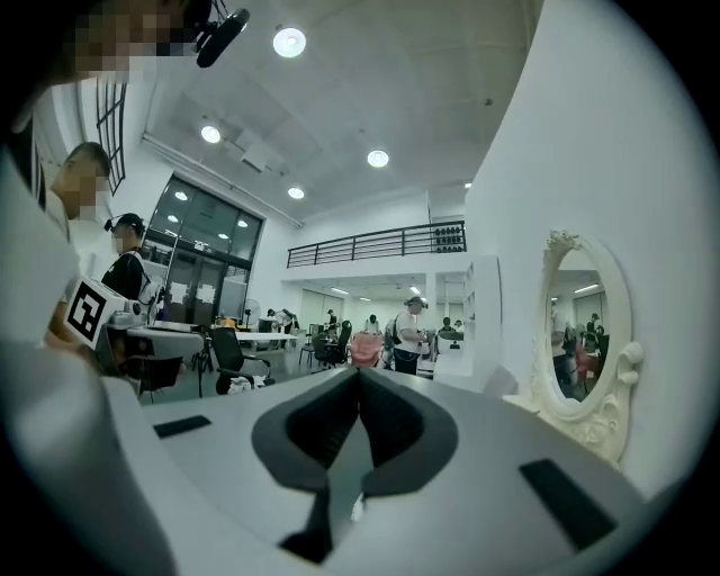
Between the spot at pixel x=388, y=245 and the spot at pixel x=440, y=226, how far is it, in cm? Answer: roughly 143.8cm
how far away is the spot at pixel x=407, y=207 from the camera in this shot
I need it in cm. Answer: roughly 457.3cm
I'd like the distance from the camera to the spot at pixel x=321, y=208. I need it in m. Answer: roughly 6.046m
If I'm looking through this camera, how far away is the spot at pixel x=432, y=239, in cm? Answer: roughly 392.6cm
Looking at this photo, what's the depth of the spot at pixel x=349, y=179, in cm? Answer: roughly 471.1cm
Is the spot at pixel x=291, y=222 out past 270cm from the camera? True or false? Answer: true
